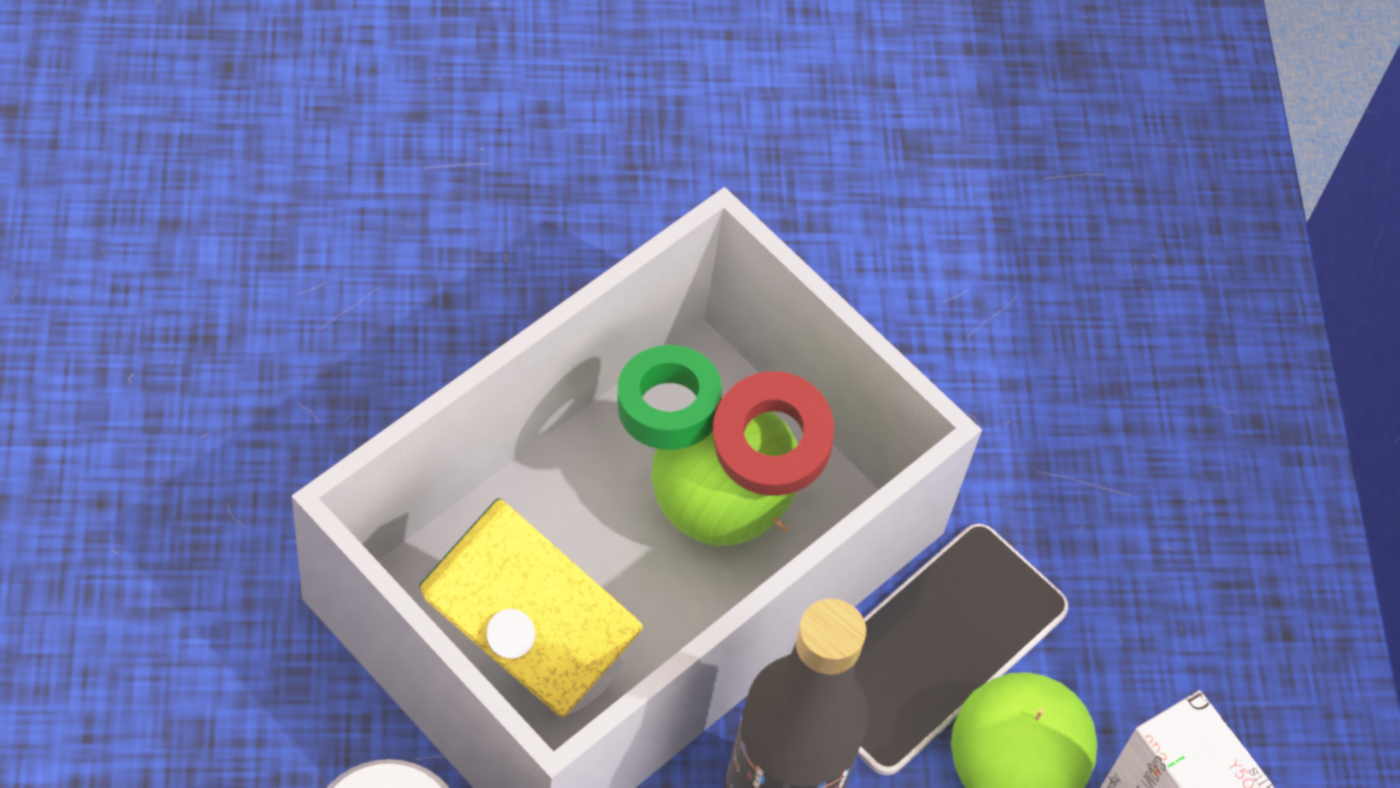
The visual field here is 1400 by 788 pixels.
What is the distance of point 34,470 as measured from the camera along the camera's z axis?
1432mm

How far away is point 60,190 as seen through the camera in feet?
5.01

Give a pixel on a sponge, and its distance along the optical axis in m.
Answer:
(541,592), 1.321 m

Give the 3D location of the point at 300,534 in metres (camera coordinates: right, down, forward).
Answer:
(-0.206, 0.073, 1.334)

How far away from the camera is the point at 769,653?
137.2cm

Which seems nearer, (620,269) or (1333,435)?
(620,269)

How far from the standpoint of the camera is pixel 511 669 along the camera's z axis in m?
1.32

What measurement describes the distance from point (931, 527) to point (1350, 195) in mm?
602

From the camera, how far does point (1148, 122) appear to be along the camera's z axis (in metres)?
1.62

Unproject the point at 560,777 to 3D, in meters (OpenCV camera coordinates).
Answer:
(-0.068, 0.186, 1.251)

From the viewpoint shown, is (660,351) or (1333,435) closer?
(660,351)

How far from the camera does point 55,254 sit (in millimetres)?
1504

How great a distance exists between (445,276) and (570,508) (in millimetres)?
171

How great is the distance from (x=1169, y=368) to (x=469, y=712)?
0.50 m

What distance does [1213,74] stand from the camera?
1.65 meters

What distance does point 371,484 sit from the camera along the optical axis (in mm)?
1341

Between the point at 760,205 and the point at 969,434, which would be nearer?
the point at 969,434

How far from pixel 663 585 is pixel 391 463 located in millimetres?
179
